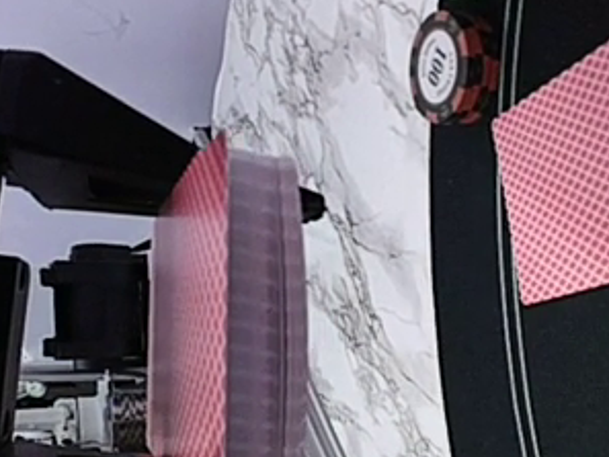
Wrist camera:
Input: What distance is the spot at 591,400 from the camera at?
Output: I'd estimate 19.2 centimetres.
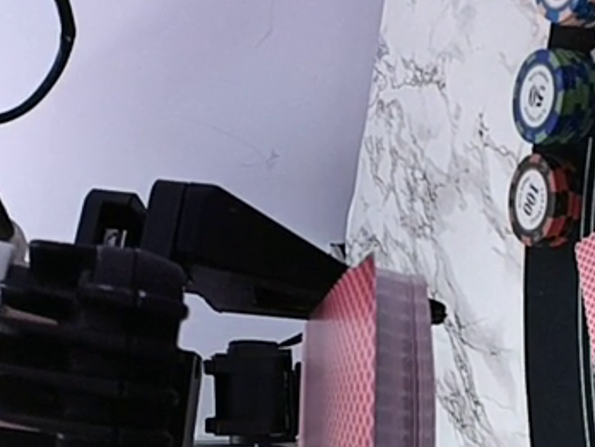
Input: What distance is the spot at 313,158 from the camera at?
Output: I'd estimate 65.8 centimetres.
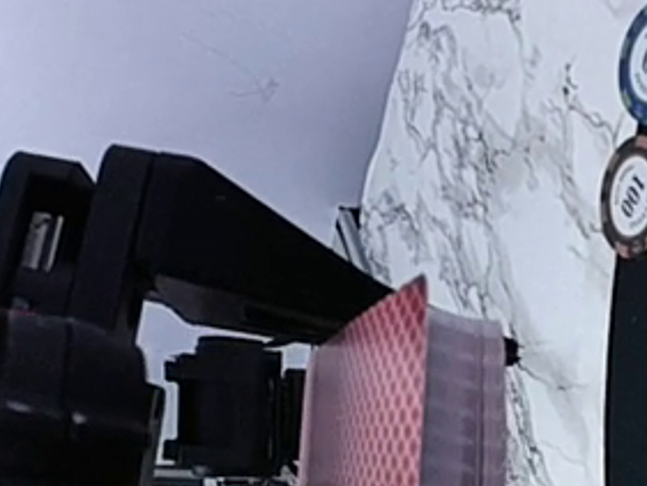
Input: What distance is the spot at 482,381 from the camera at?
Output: I'd estimate 10.8 centimetres.
